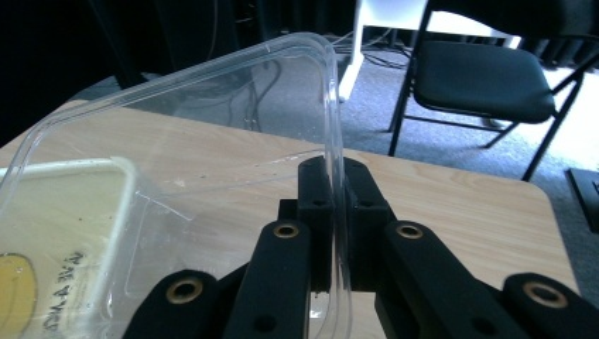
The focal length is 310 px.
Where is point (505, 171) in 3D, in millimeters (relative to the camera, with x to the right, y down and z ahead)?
(826, 10, 1223)

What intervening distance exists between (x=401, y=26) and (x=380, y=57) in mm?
344

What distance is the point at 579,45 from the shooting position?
1.68 metres

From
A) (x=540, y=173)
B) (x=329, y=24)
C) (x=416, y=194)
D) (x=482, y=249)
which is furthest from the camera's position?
(x=329, y=24)

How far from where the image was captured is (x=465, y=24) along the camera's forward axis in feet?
4.92

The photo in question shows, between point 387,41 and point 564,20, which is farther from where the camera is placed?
point 387,41

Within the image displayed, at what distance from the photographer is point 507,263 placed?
1.100 feet

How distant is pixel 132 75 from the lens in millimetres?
1436

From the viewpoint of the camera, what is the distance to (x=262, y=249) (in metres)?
0.07

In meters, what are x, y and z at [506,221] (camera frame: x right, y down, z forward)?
(0.254, 0.064, 0.373)

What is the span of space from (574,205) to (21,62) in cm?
210.9

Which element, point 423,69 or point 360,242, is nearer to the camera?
point 360,242

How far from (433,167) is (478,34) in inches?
56.74

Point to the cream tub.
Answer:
[64,233]

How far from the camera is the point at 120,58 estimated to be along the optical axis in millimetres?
1355

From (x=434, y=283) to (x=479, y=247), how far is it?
352mm

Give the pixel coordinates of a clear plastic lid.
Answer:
(212, 141)

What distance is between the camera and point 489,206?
0.39 meters

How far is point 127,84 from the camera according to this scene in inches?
56.78
